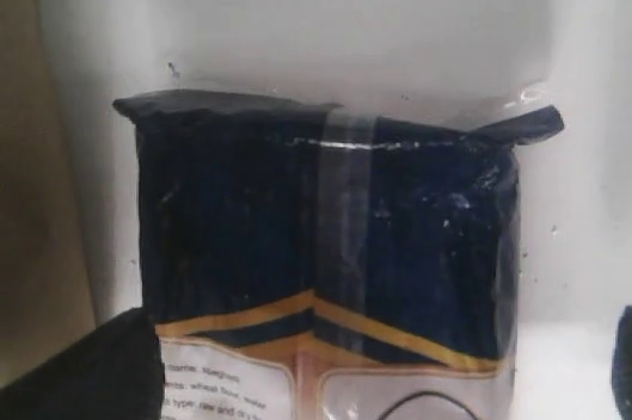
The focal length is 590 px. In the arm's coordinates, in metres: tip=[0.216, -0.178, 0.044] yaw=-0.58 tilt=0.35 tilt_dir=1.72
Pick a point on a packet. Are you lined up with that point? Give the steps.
Packet: pixel (329, 233)
Going straight down, the gripper lands at: (388, 349)
Gap right in the image ≈ -0.009 m
Gap up in the image ≈ 0.025 m
Image right, in the arm's axes = (cos(yaw), sin(yaw)) = (cos(-0.58), sin(-0.58)) = (0.836, -0.548)
Image up, in the arm's axes = (-sin(yaw), cos(yaw)) = (0.548, 0.836)
Move = gap right × image right + gap up × image up = -0.009 × (0.836, -0.548) + 0.025 × (0.548, 0.836) = (0.006, 0.026) m
Goal = tip + move = (0.216, -0.178) + (0.006, 0.026) = (0.222, -0.152) m
Length of the move = √(0.006² + 0.026²) = 0.027 m
Lined up (within 0.02 m)? 0.027 ≥ 0.02, so no
